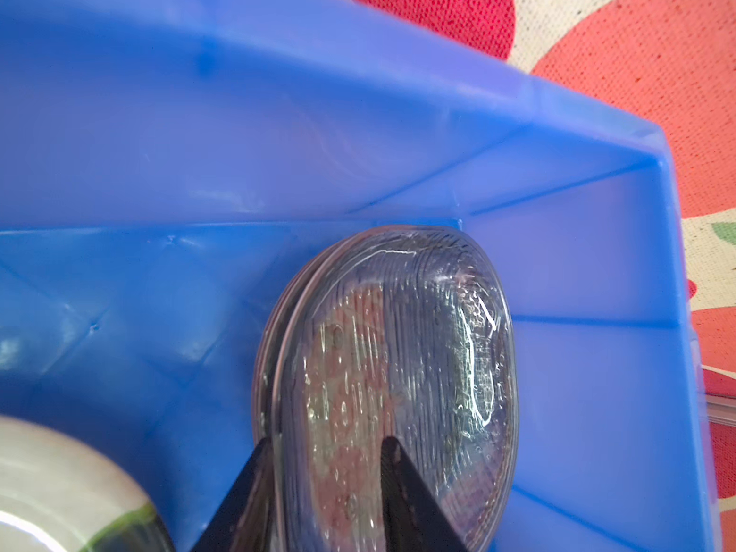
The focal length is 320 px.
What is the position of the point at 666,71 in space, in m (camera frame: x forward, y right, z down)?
(0.199, 0.166, -0.108)

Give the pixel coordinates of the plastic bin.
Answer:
[177, 140]

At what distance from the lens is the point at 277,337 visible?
109 mm

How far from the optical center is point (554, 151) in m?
0.108

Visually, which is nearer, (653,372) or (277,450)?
(277,450)

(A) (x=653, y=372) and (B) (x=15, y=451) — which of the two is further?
(A) (x=653, y=372)

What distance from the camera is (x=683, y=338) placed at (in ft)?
0.456

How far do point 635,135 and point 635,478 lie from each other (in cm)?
13.1

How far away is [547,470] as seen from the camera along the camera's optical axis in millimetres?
178

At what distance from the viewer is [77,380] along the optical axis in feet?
0.302

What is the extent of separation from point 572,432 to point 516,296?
0.064 m

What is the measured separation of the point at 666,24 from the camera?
0.595 feet

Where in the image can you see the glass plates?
(398, 376)

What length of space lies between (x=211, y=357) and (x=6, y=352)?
5.9 cm

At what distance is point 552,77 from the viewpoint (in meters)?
0.216

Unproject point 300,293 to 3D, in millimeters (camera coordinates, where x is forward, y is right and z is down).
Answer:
(116, -26, 6)

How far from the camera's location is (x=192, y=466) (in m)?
0.112

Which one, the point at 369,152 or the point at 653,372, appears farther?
the point at 653,372

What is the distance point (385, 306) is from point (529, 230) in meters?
0.086
